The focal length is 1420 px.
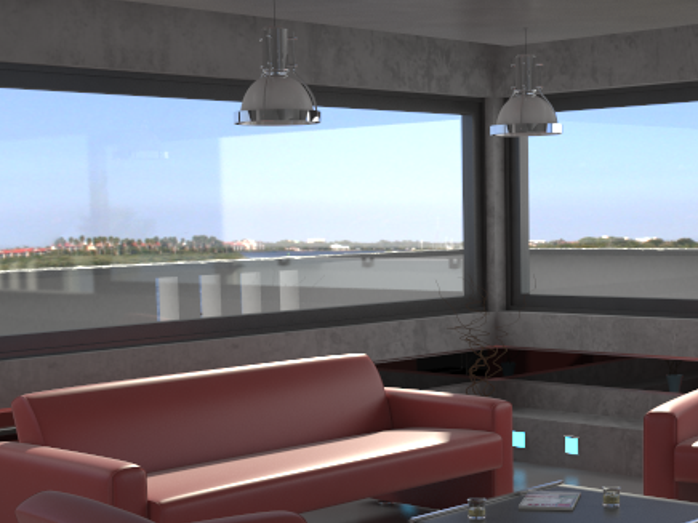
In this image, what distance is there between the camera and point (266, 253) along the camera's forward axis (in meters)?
8.66

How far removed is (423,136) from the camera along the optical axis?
9645mm

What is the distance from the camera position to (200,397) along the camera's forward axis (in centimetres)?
707

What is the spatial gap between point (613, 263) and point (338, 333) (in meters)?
1.99

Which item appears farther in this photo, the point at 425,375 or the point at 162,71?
the point at 425,375

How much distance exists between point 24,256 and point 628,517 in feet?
11.5

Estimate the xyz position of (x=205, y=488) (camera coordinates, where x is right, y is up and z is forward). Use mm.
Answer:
(-609, -969, 6033)

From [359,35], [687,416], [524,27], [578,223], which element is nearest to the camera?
[687,416]

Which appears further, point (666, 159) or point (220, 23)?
point (666, 159)

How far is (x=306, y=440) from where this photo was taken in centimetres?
745

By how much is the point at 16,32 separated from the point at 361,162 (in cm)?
265

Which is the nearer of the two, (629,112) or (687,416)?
(687,416)

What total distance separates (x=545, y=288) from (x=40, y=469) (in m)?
4.74

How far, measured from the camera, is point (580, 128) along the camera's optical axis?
9.64 metres

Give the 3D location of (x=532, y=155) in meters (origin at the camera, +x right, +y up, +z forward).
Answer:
(1.28, 0.74, 9.94)

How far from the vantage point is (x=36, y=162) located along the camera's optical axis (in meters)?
7.53

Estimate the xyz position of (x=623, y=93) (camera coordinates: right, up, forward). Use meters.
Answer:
(1.80, 1.10, 9.33)

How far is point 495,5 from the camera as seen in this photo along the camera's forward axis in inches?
268

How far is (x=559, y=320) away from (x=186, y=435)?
350 centimetres

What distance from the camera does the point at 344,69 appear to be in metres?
8.91

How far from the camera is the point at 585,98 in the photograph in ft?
31.3

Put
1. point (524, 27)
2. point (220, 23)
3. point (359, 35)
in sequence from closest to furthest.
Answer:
point (524, 27), point (220, 23), point (359, 35)

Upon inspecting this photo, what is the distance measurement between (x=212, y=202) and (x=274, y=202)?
1.59 feet
